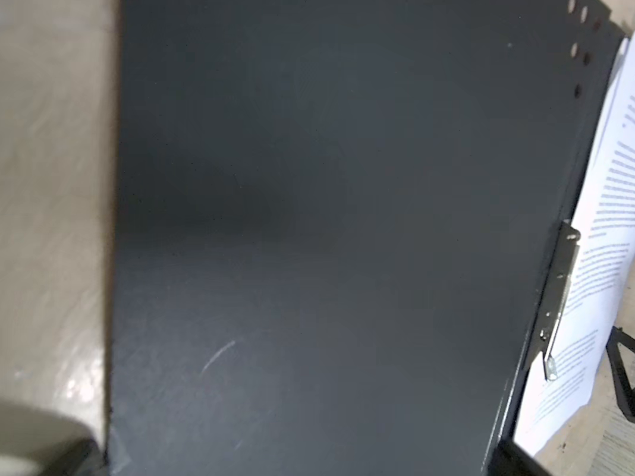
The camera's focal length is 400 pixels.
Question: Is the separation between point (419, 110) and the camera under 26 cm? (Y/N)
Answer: Y

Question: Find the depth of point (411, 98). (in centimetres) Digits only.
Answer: 12.3

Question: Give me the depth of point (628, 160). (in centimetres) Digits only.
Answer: 29.1

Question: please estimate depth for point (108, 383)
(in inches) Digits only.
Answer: 3.2

